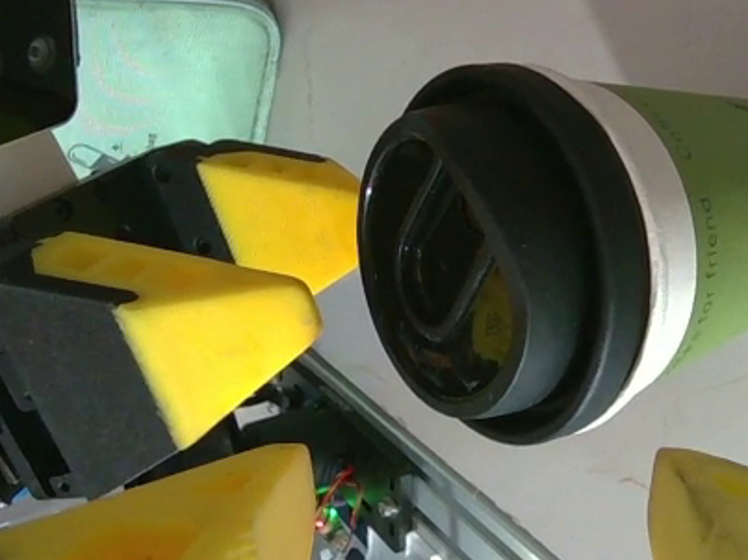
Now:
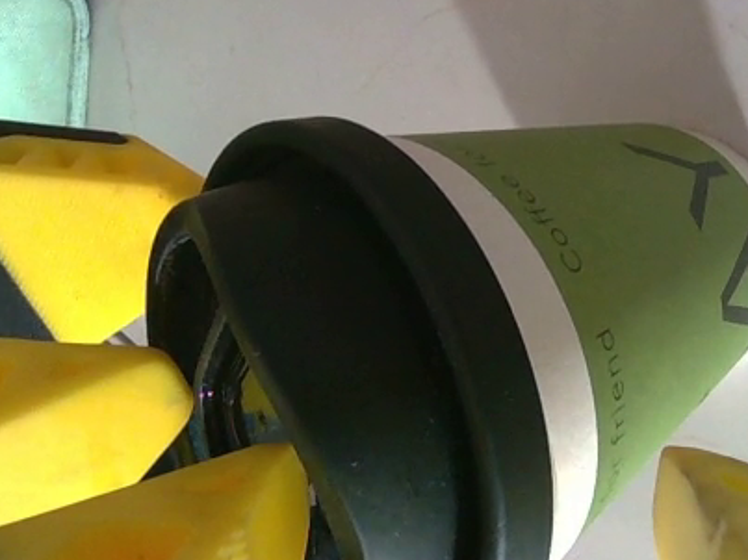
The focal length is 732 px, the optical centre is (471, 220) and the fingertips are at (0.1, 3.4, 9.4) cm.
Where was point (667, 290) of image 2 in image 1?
out of view
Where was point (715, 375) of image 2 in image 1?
out of view
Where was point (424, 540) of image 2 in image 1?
[563, 304]
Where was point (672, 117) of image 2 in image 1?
out of view
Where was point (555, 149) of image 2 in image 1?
[673, 93]
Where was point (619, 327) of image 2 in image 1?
[716, 201]
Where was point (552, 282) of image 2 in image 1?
[670, 159]
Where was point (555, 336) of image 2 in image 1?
[670, 190]
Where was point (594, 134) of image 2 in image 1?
[706, 96]
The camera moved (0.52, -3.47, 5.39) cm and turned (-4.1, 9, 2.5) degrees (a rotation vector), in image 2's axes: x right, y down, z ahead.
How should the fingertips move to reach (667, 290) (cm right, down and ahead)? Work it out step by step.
In image 1: out of view, so can't triangulate
Depth by eye ≈ 12.4 cm
Right of the camera = (x − centre x) × depth / focal length = (667 − 471) × 12.4 / 732 = 3.3 cm
Down from the camera = (y − centre y) × depth / focal length = (290 − 220) × 12.4 / 732 = 1.2 cm
From the fingertips = (right, down, depth) − fingertips = (3.3, 1.2, 12.4) − (0.1, 3.4, 9.4) = (3.2, -2.2, 3.0) cm
Between the fingers? no
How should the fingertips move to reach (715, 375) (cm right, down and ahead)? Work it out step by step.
In image 1: out of view, so can't triangulate
Depth by eye ≈ 14.5 cm
Right of the camera = (x − centre x) × depth / focal length = (715 − 471) × 14.5 / 732 = 4.8 cm
Down from the camera = (y − centre y) × depth / focal length = (375 − 220) × 14.5 / 732 = 3.1 cm
From the fingertips = (right, down, depth) − fingertips = (4.8, 3.1, 14.5) − (0.1, 3.4, 9.4) = (4.7, -0.3, 5.1) cm
Between the fingers? no
